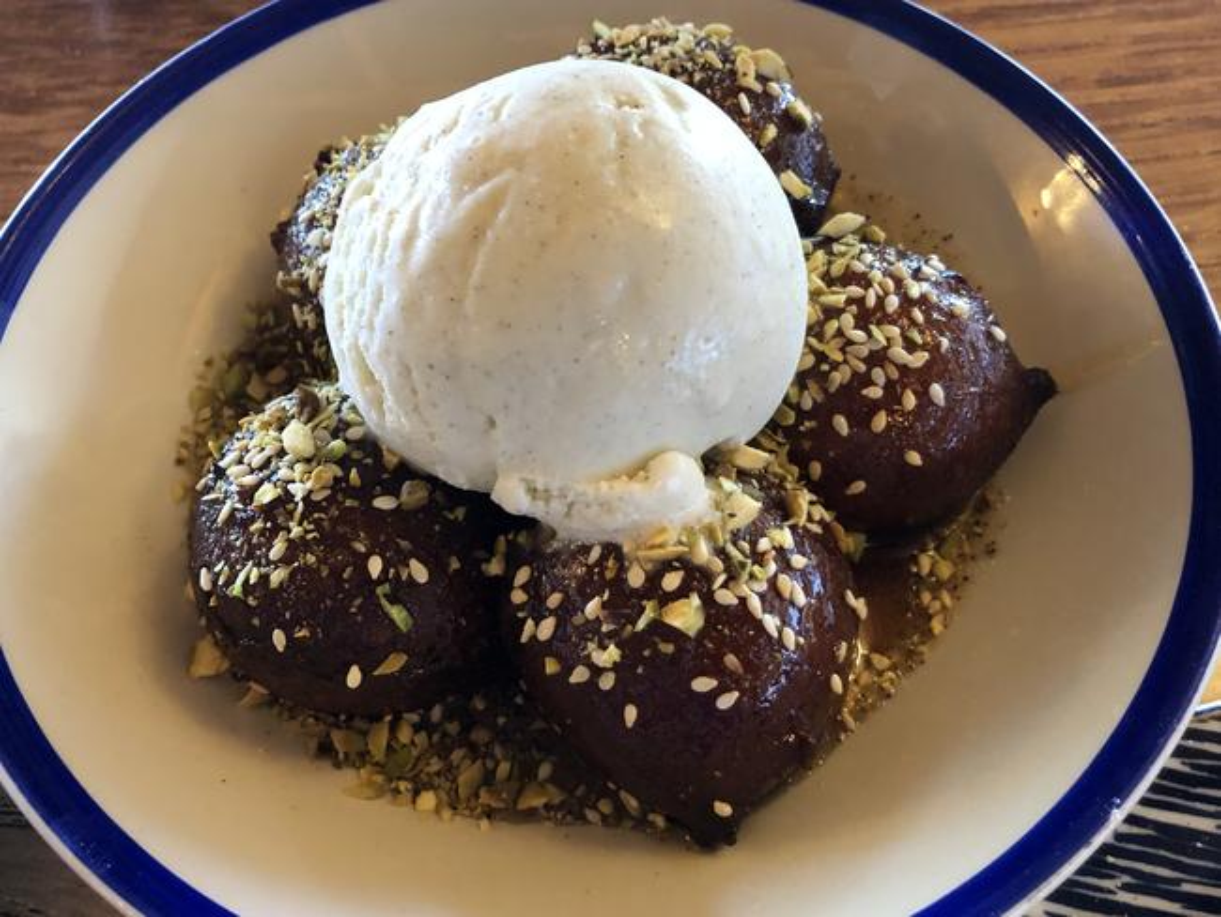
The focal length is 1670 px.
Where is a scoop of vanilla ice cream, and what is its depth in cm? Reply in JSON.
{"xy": [566, 294], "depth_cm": 19.6}
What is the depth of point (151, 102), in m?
0.26
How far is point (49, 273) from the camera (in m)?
0.25
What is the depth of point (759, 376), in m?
0.21
